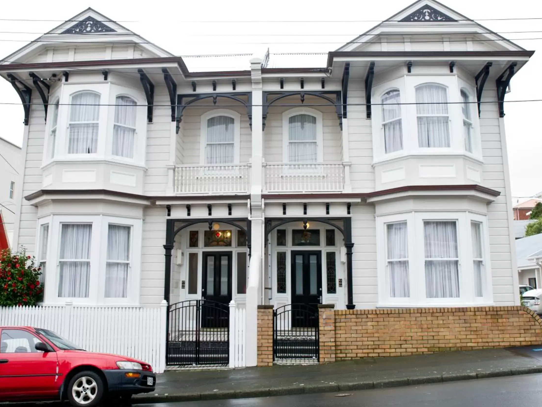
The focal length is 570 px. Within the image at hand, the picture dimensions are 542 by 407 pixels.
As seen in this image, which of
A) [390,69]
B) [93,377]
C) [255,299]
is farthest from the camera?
[390,69]

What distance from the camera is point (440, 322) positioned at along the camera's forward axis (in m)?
13.5

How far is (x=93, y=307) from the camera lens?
13.8 metres

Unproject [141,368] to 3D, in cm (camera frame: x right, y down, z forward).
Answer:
(-217, 277, 960)

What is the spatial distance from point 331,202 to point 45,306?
7805 millimetres

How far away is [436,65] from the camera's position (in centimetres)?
1536

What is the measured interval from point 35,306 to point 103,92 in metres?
5.97

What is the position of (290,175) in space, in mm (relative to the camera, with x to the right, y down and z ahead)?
(543, -768, 15814)

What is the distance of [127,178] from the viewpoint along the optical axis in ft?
51.1

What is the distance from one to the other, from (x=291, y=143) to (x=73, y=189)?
6.35m

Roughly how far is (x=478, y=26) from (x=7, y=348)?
45.1ft

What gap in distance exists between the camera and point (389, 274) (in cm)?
1495

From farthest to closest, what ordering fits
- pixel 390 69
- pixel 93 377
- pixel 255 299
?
pixel 390 69
pixel 255 299
pixel 93 377

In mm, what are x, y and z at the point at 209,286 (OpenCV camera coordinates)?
(-1829, 2456, 16879)

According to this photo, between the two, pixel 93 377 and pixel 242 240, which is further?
pixel 242 240

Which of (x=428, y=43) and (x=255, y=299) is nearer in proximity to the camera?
(x=255, y=299)

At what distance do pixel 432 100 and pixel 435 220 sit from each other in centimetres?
325

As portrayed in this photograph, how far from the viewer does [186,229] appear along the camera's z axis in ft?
55.8

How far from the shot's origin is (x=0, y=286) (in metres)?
13.7

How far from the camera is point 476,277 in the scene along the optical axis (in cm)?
1472

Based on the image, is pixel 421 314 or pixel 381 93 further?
pixel 381 93

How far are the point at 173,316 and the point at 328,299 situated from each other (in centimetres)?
473

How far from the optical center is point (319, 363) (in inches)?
501
